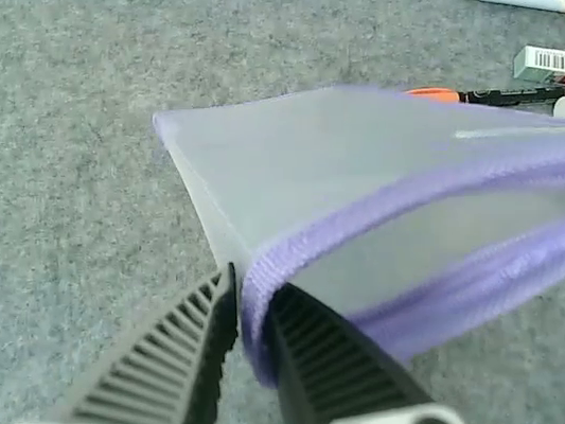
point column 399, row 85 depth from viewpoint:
31.9 cm.
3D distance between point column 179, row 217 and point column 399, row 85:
16.8 cm.
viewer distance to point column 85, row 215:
28.4 cm.
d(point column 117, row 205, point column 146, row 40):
11.9 cm.
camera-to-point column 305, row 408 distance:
8.2 cm.
